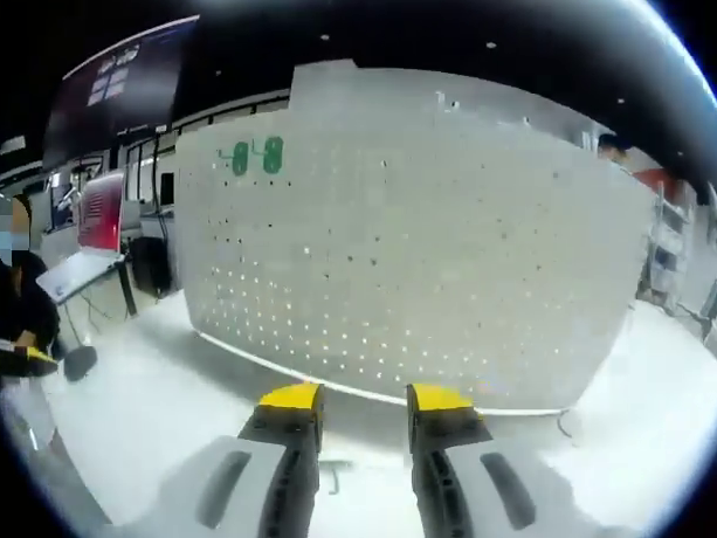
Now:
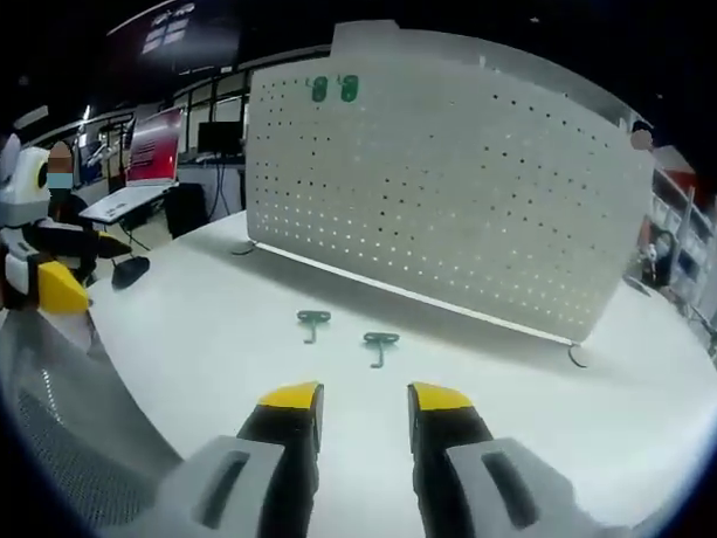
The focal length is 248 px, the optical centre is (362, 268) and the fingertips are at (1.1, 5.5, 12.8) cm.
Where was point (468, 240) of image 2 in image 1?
[435, 317]
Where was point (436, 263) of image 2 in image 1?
[399, 350]
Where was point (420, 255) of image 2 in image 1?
[378, 342]
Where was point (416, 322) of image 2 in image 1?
[381, 427]
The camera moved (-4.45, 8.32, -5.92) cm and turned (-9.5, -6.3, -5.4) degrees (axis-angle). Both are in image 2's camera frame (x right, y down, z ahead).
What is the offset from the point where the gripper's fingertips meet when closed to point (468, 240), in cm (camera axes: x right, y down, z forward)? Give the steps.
Same point in image 1: (435, 317)
Lens distortion: too large to triangulate
Depth ≈ 33.3 cm
Right of the camera ≈ 15.3 cm
Down from the camera ≈ -4.1 cm
Offset = (right, down, depth) - fingertips = (15.3, -4.1, 33.3) - (1.1, 5.5, 12.8) = (14.2, -9.6, 20.5) cm
Between the fingers? no
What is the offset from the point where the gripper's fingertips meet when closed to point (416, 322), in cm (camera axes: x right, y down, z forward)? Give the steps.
Same point in image 1: (381, 427)
Lens distortion: too large to triangulate
Depth ≈ 35.6 cm
Right of the camera ≈ 8.1 cm
Down from the camera ≈ 8.0 cm
Offset = (right, down, depth) - fingertips = (8.1, 8.0, 35.6) - (1.1, 5.5, 12.8) = (7.0, 2.5, 22.8) cm
Between the fingers? no
